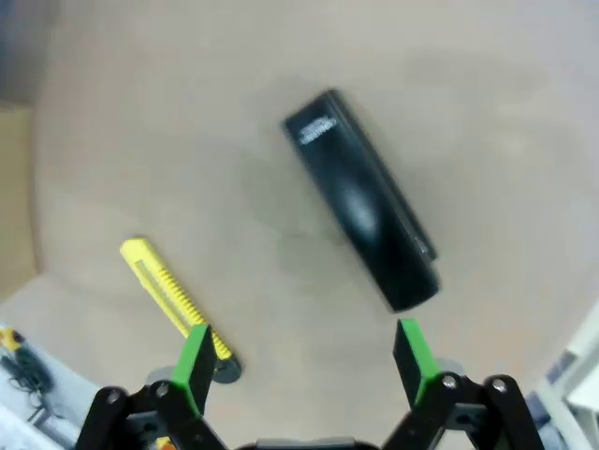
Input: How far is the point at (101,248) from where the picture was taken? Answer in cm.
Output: 25.1
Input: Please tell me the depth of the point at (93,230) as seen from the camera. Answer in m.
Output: 0.245
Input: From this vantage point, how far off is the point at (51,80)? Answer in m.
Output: 0.201
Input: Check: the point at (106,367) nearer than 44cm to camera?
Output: yes
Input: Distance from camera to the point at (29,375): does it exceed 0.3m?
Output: yes
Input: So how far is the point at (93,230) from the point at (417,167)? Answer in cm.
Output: 25.0
